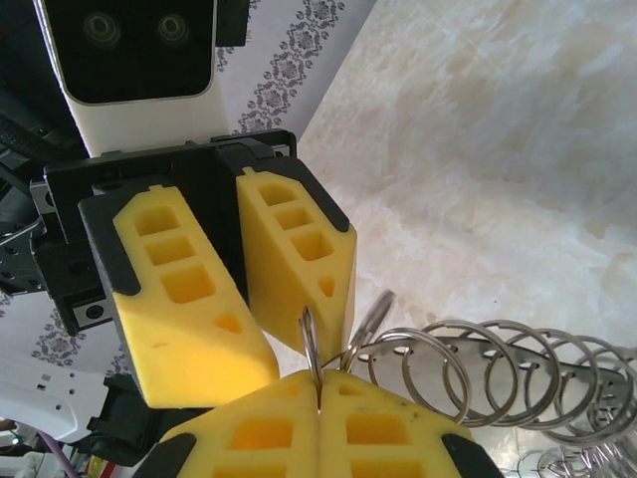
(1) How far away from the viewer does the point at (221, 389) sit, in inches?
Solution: It's roughly 3.5 in from the lens.
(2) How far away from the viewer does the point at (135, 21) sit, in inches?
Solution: It's roughly 4.0 in from the lens.
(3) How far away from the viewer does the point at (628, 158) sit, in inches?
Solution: It's roughly 8.3 in from the lens.
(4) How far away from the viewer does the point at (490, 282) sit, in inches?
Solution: It's roughly 9.9 in from the lens.
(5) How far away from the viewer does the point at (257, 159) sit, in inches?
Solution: It's roughly 5.2 in from the lens.
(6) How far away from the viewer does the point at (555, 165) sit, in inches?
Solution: It's roughly 9.7 in from the lens.
